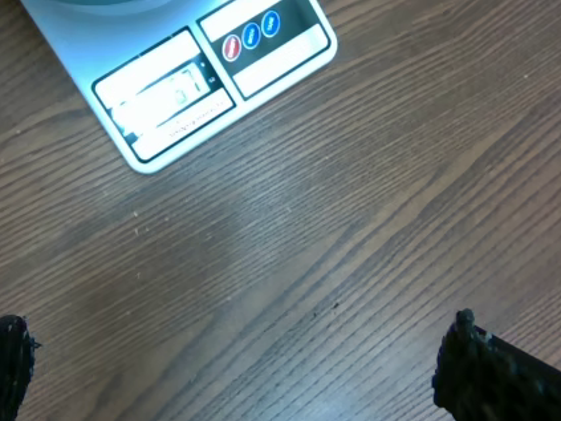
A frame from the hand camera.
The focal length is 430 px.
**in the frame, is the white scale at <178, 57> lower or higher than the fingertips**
higher

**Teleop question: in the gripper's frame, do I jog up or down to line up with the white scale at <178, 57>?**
up

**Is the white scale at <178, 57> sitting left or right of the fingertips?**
left

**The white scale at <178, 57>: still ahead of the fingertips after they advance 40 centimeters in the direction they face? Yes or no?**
no

